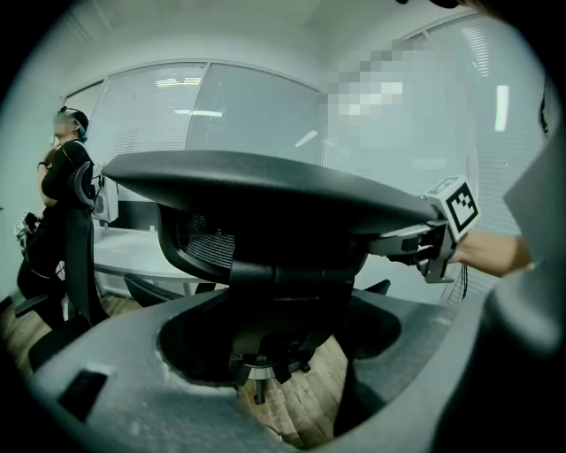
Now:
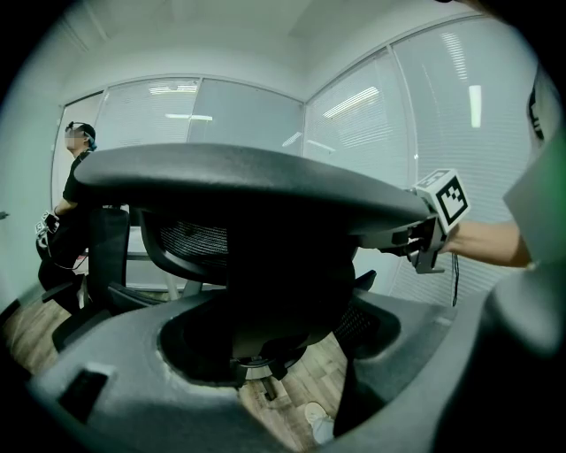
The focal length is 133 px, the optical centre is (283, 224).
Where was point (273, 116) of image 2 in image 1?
[290, 107]
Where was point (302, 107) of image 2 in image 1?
[321, 99]
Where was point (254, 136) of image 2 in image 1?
[267, 128]
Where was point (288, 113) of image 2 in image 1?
[307, 105]
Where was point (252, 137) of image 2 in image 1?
[265, 129]
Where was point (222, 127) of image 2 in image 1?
[230, 117]
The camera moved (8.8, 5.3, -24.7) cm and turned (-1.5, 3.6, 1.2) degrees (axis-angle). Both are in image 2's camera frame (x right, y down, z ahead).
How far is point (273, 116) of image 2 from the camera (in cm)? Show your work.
Match in image 1: (290, 107)
Lens distortion: too large to triangulate
Estimated depth ≈ 128.1 cm
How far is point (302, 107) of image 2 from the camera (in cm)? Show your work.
Match in image 1: (321, 99)
Lens distortion: too large to triangulate
Estimated depth ≈ 138.1 cm
